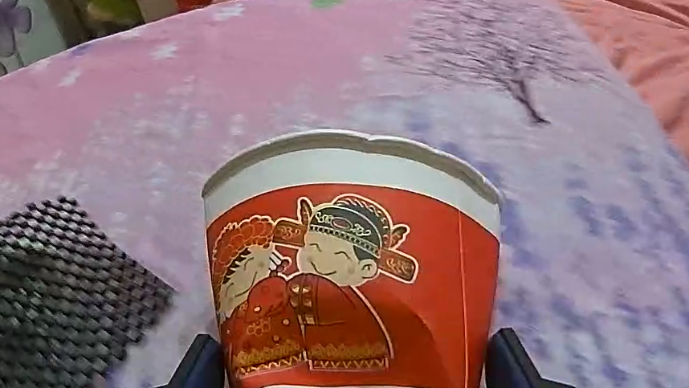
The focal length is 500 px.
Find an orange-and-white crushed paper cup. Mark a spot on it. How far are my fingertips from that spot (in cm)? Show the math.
Where the fingertips would meet: pixel (361, 354), depth ≈ 12.9 cm
Orange-and-white crushed paper cup: pixel (351, 251), depth ≈ 10.3 cm
Ahead = object depth - fingertip depth = 10.3 - 12.9 = -2.6 cm
Right of the fingertips ≈ -0.2 cm
Down from the fingertips ≈ -3.0 cm
Straight-line distance = √(ahead² + right² + down²) = √((-2.6)² + (-0.2)² + (-3.0)²) = 4.0 cm
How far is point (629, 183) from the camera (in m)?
0.176
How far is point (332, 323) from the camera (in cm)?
9.9
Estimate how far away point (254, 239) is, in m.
0.109
